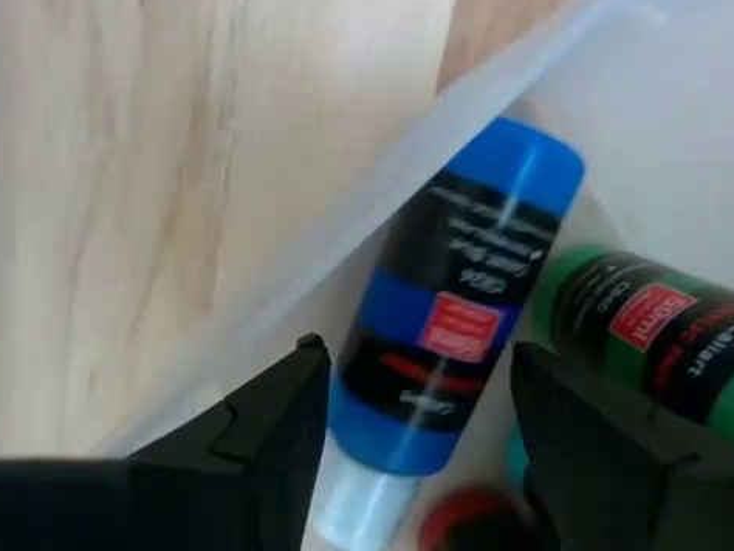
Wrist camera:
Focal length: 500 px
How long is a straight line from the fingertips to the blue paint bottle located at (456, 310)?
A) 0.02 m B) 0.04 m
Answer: A
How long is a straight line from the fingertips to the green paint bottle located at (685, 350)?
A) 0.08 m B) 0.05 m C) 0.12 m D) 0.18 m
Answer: B
